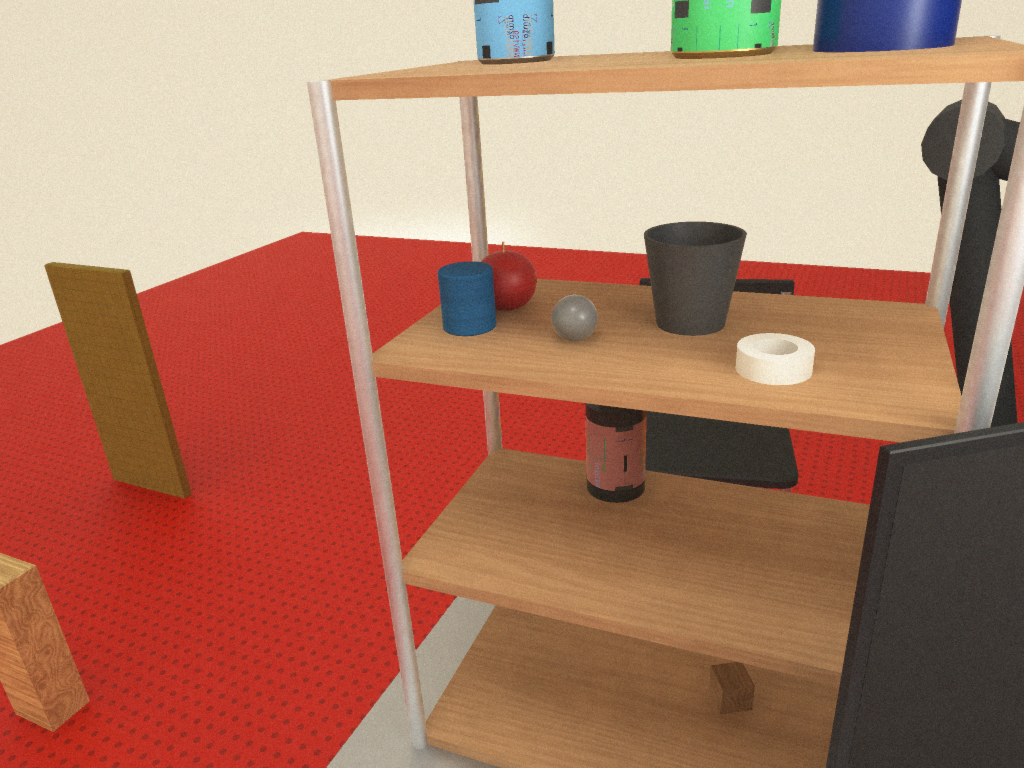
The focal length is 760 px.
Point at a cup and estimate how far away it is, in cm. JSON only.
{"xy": [693, 274], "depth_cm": 62.3}
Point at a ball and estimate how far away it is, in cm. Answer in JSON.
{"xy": [574, 318], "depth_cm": 63.3}
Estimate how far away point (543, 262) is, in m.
5.43
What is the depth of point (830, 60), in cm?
43.0
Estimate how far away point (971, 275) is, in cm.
73.2
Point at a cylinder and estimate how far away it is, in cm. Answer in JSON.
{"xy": [467, 298], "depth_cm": 66.8}
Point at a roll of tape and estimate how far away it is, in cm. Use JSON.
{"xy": [775, 365], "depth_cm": 55.3}
